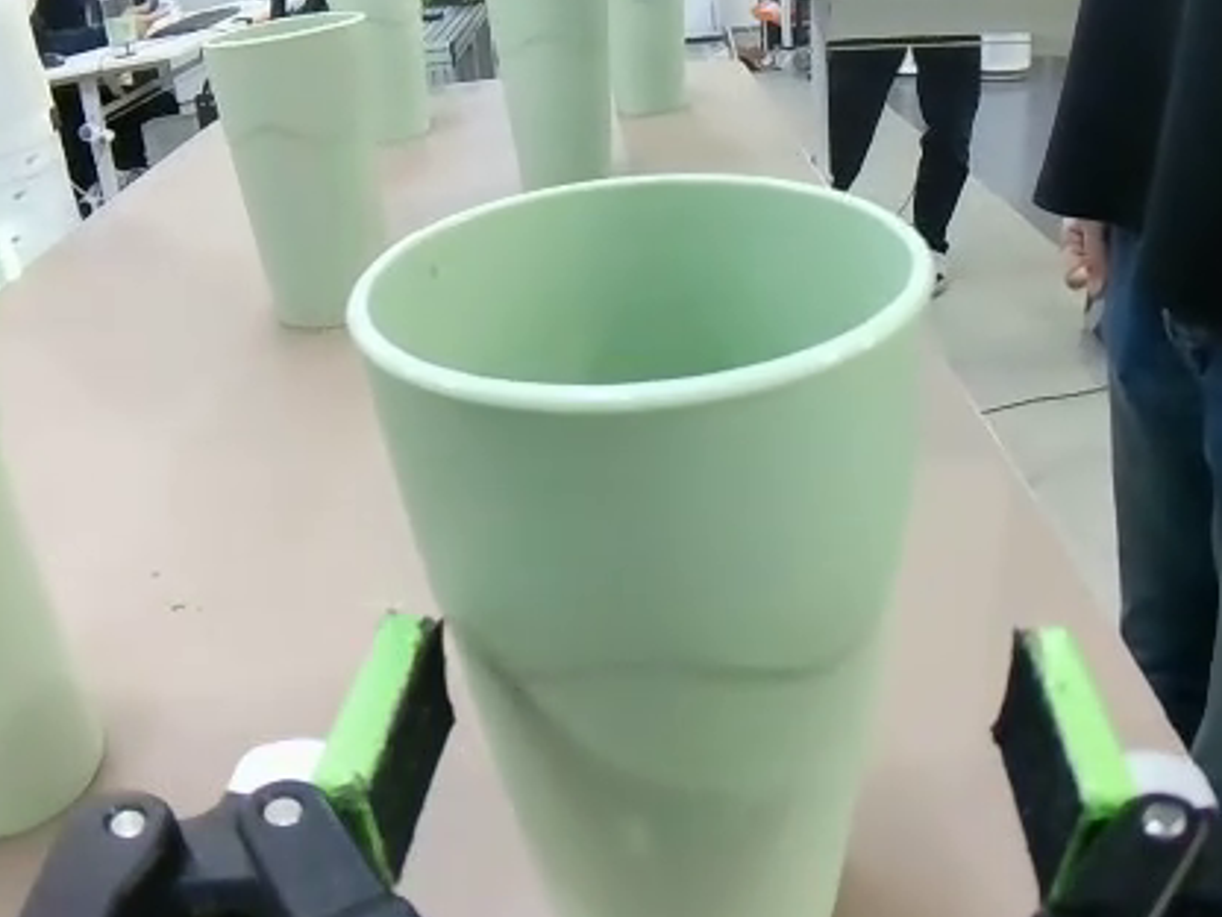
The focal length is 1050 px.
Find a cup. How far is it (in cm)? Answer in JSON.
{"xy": [559, 321], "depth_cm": 20.2}
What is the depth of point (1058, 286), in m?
2.779
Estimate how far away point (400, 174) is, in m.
0.824
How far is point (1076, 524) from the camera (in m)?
1.764
